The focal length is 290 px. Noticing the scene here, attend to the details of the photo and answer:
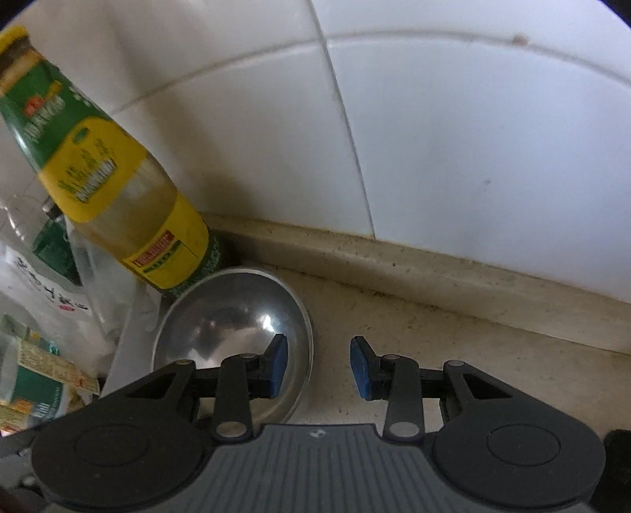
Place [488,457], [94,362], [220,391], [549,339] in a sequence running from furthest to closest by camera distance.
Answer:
[94,362]
[549,339]
[220,391]
[488,457]

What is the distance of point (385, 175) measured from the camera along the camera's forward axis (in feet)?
0.425

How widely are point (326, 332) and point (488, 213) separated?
13.4 cm

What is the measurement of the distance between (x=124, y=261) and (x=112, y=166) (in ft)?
0.211

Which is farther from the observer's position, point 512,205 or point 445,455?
point 512,205

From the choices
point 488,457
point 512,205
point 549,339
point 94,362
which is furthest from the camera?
point 94,362

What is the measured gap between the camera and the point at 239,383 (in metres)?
0.076

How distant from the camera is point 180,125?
0.152 meters

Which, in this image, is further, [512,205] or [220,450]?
[512,205]

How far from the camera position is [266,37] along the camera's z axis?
0.277 ft

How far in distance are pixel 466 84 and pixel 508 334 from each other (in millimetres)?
159

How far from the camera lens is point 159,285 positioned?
186mm

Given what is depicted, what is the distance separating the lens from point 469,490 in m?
0.036

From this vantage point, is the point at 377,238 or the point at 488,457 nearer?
the point at 488,457

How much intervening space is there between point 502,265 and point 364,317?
100 mm

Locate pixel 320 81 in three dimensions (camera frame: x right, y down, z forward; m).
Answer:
(0.001, -0.075, 0.097)

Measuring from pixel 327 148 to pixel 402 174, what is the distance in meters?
0.037

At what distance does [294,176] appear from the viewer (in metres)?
0.158

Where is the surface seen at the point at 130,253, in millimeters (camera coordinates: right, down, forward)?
(-117, -12, 156)

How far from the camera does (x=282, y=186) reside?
17.1 cm

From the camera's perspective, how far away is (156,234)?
16.0cm

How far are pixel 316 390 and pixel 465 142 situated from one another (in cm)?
16.8

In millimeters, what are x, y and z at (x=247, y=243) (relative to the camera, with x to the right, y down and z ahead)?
(-58, -24, 232)
